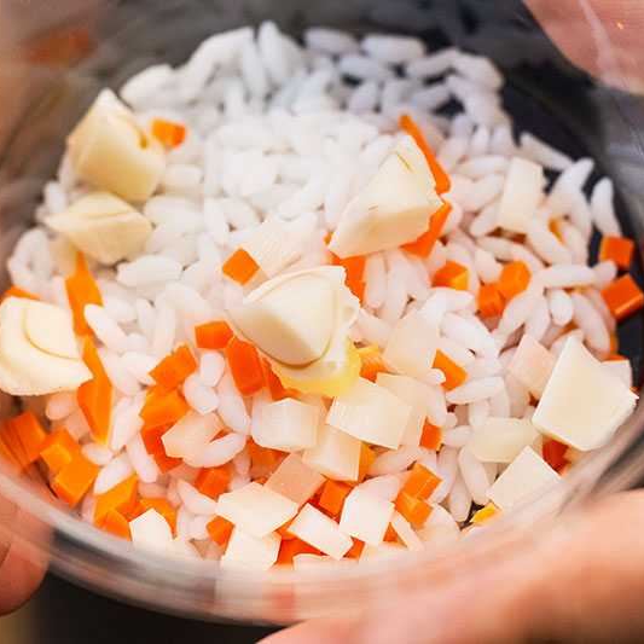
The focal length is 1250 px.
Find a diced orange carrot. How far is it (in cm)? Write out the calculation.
Position in the image: (96, 394)
Opposite edges: (88, 336), (100, 444)
Span in pixels = √((100 − 88)² + (444 − 336)²) = 109 px
True span ≈ 1.5 cm
Depth = focal length × true span / span in pixels = 1250 × 1.5 / 109 = 17.2 cm
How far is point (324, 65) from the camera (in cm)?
20.4
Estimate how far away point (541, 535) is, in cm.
15.0
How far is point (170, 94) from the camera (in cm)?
20.1
